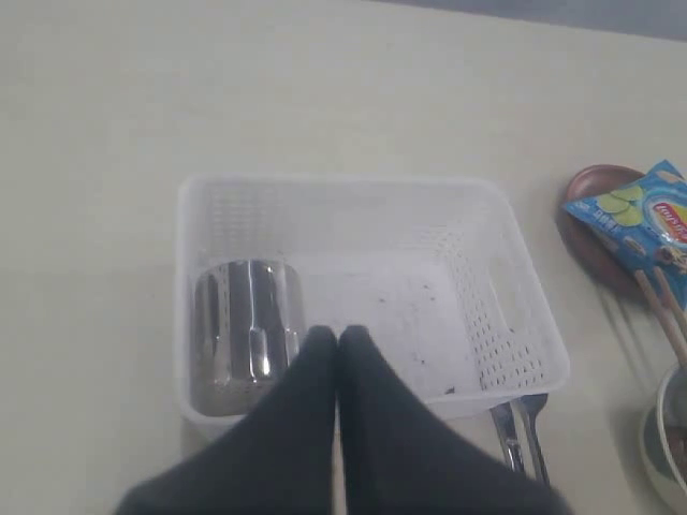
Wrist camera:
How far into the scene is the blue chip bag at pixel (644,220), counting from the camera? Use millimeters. About 464 mm.
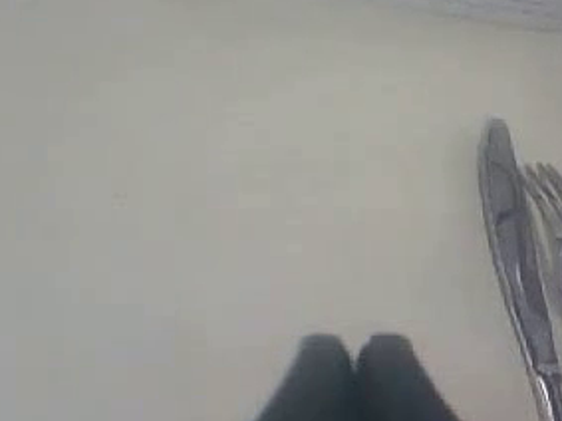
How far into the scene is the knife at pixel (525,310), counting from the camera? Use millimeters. About 359 mm.
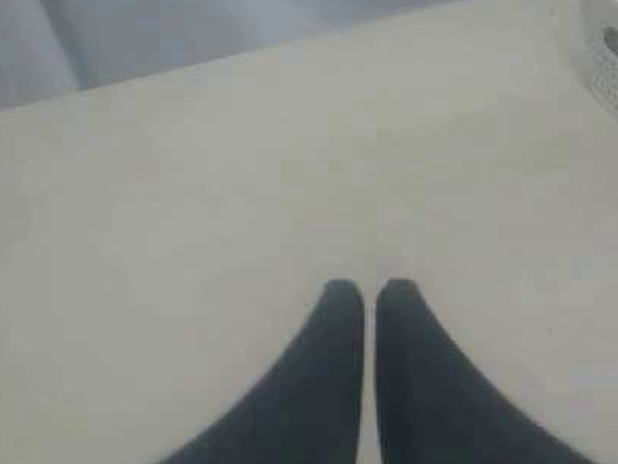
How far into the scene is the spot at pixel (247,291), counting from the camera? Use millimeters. About 430 mm.
